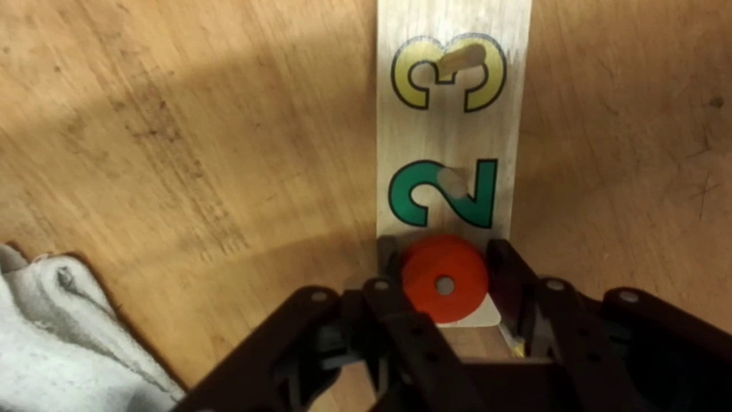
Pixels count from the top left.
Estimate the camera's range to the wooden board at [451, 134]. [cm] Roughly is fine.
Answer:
About 16cm
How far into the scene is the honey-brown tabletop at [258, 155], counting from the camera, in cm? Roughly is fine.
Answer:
About 17cm
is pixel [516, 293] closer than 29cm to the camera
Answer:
Yes
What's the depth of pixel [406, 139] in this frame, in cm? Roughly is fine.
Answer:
About 16cm
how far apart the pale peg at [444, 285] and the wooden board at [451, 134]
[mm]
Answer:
About 59mm
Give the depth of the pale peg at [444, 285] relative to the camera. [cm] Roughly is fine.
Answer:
About 16cm
